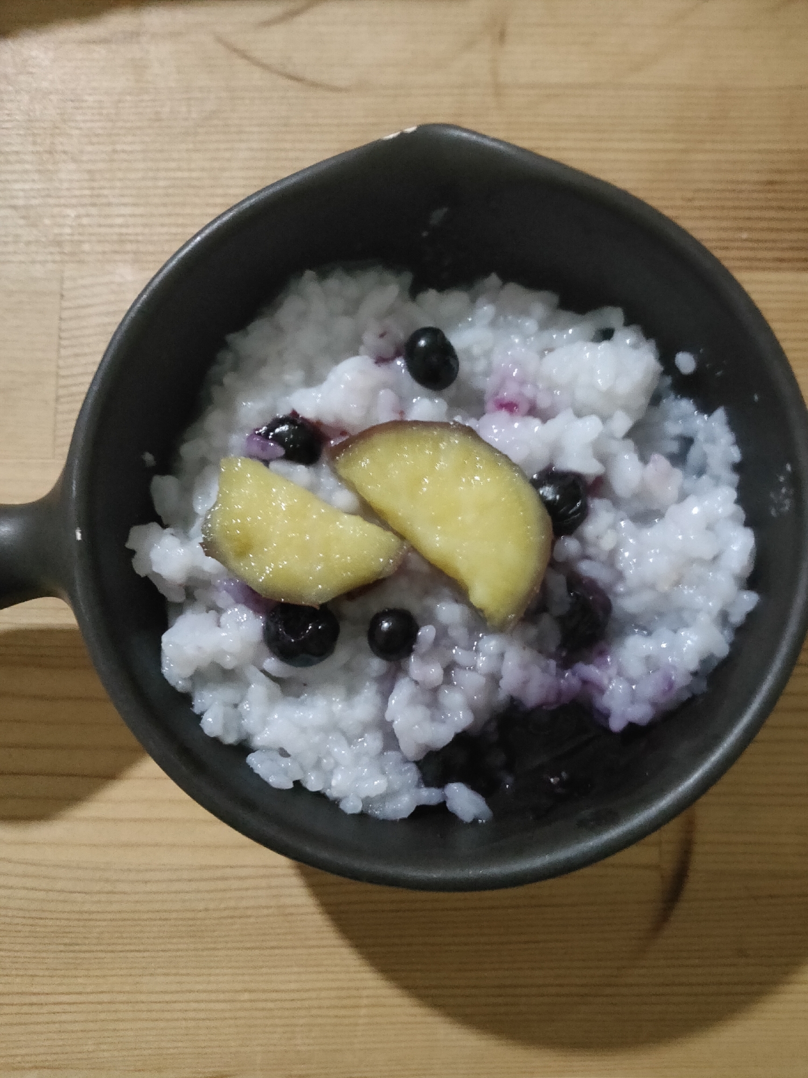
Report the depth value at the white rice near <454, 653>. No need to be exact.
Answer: 25cm.
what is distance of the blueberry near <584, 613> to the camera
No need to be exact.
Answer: 24cm.
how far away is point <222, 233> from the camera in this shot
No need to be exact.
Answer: 24cm.
